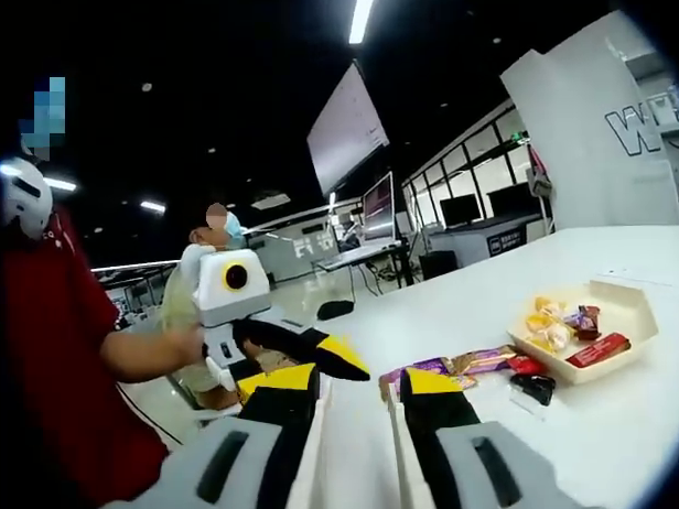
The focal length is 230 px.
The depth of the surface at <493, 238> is 188.6 cm.
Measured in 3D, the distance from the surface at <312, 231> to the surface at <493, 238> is 357.5 cm.
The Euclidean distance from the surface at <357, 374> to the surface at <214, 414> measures 55.9 cm.
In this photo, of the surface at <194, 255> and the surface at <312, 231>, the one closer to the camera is the surface at <194, 255>.
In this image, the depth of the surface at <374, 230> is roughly 94.2 cm.
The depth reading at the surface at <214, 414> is 44.0 cm.
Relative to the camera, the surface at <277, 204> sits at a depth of 485.7 cm.
